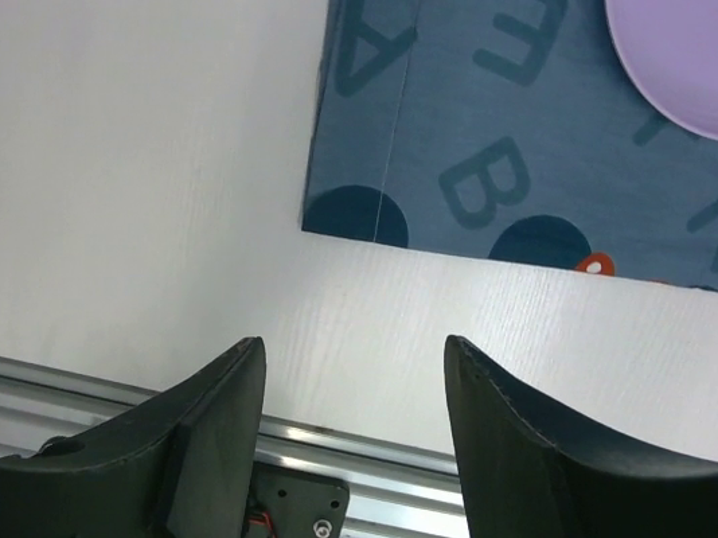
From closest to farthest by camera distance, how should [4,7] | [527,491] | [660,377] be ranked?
[527,491], [4,7], [660,377]

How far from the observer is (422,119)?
1.106ft

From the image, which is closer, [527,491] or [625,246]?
[527,491]

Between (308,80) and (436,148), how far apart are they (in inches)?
3.62

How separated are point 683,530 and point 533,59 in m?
0.334

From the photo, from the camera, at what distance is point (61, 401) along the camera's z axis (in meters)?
0.373

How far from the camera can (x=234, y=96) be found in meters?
0.331

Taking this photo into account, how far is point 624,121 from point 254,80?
0.239 metres

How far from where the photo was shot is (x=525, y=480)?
77 millimetres

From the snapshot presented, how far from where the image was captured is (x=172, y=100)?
330 mm

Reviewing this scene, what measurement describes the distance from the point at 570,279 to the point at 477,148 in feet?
0.369

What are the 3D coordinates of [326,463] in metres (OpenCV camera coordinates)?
(-0.025, 0.145, 0.388)

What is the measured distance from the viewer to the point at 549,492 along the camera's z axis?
0.219 feet

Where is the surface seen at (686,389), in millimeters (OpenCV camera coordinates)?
(242, 89, 388)

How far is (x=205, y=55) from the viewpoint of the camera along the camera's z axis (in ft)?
1.069

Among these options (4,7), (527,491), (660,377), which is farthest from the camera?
(660,377)

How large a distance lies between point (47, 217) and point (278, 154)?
16.0 cm

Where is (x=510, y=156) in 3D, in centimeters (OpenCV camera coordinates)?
(9.8, -7.3, 34.5)

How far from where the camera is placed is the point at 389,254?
357 mm

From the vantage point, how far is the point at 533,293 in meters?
0.367

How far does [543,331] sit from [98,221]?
315 millimetres

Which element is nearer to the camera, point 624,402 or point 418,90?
point 418,90

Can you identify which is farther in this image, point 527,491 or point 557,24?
point 557,24
